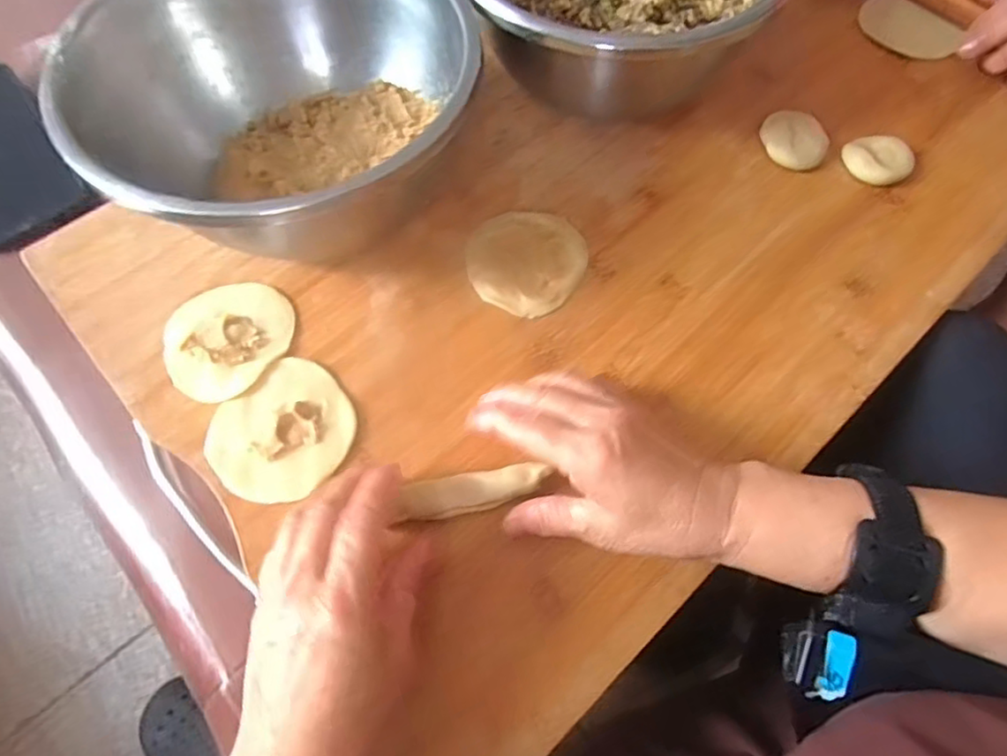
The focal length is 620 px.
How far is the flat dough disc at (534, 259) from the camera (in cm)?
41.5
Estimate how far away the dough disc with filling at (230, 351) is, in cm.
38.1
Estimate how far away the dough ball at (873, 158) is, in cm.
46.0
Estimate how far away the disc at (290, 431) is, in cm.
35.9
